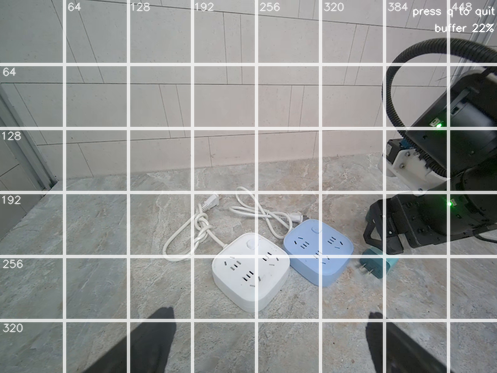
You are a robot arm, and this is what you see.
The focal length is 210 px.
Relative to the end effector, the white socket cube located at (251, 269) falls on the left.
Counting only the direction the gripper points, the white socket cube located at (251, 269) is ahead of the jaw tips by 16.2 cm.
